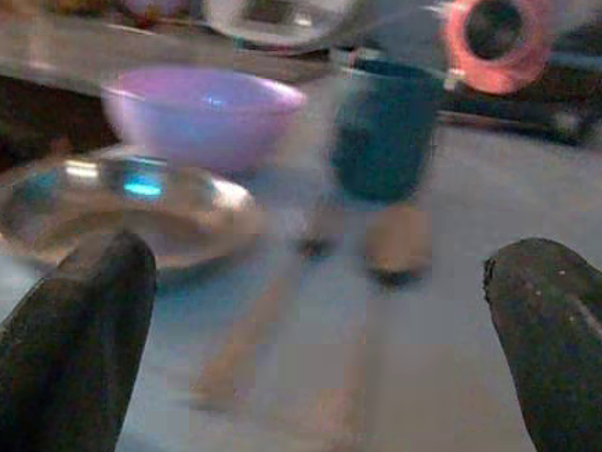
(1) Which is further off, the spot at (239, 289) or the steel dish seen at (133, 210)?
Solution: The steel dish seen at (133, 210).
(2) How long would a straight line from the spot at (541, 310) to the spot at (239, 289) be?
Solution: 20.6 centimetres.
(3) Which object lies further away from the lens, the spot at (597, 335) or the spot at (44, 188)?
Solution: The spot at (44, 188).
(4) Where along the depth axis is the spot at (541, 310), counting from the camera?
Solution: 8.3 centimetres.
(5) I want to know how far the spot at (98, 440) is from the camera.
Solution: 7.3 centimetres.
